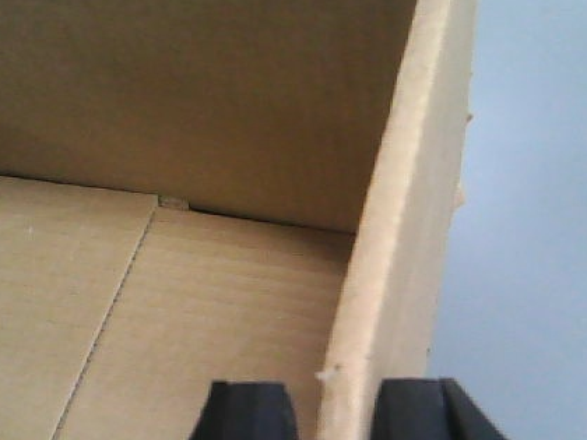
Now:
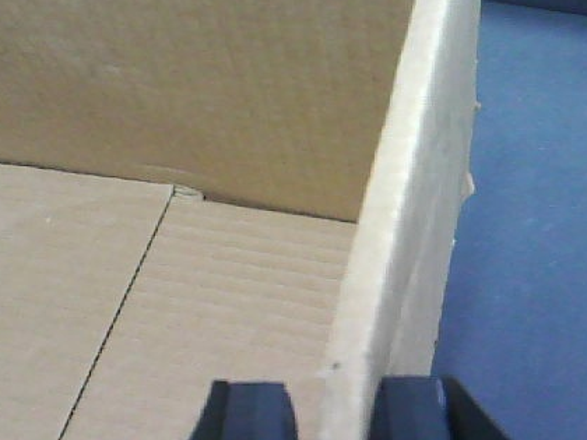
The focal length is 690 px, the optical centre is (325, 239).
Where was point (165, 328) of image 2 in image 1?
[150, 336]
